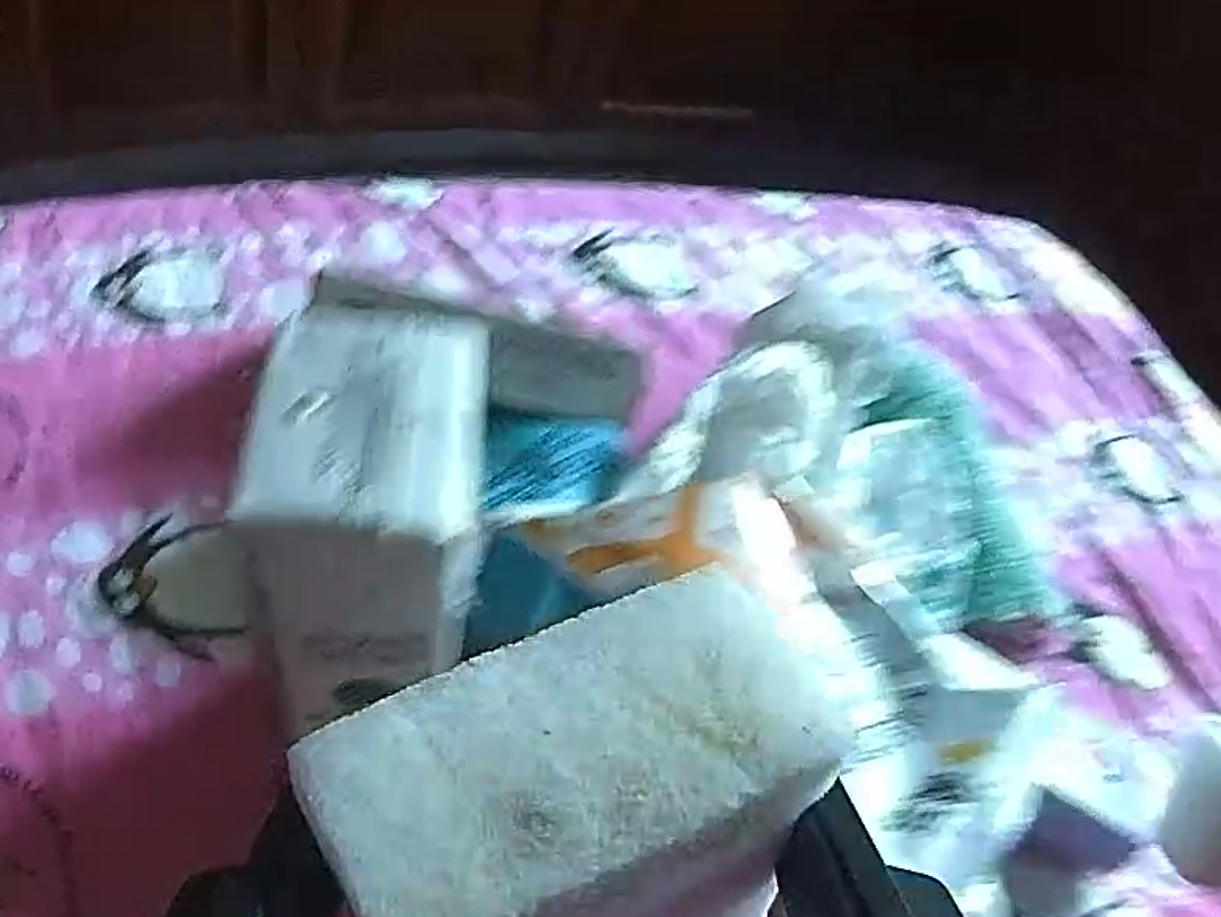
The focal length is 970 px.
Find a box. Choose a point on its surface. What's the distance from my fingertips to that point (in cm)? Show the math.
Where the fingertips would meet: pixel (562, 813), depth ≈ 13.1 cm
Box: pixel (353, 512), depth ≈ 13.6 cm
Forward = object depth - fingertip depth = 13.6 - 13.1 = 0.5 cm
Right of the fingertips ≈ -3.0 cm
Down from the fingertips ≈ -4.2 cm
Total distance = √(forward² + right² + down²) = √(0.5² + (-3.0)² + (-4.2)²) = 5.2 cm
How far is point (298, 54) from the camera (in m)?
1.108
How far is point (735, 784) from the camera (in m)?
0.097
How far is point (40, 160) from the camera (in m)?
1.075
